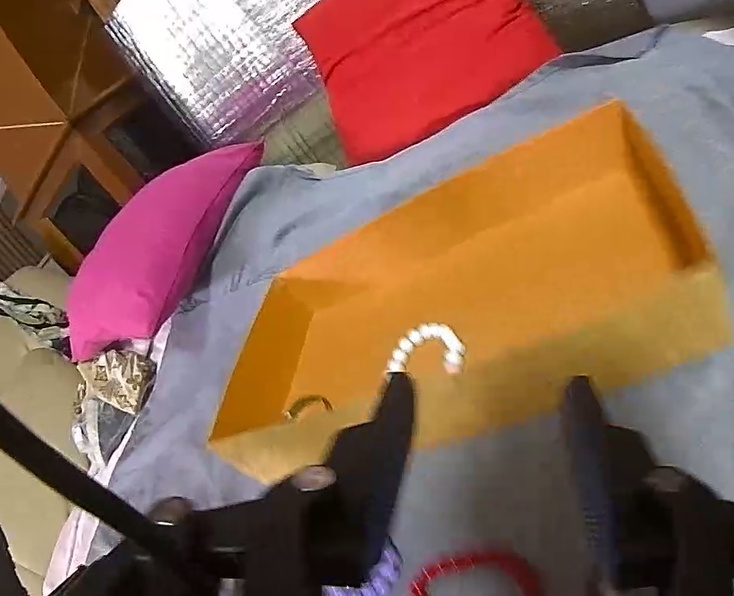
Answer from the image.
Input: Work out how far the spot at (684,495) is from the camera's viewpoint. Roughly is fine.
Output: 6 cm
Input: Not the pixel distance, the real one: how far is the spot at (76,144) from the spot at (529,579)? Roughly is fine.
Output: 112 cm
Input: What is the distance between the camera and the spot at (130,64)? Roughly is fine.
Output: 99 cm
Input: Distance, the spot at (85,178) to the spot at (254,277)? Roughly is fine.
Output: 65 cm
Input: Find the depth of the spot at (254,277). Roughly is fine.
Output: 67 cm
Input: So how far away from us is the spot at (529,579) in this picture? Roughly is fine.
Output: 20 cm
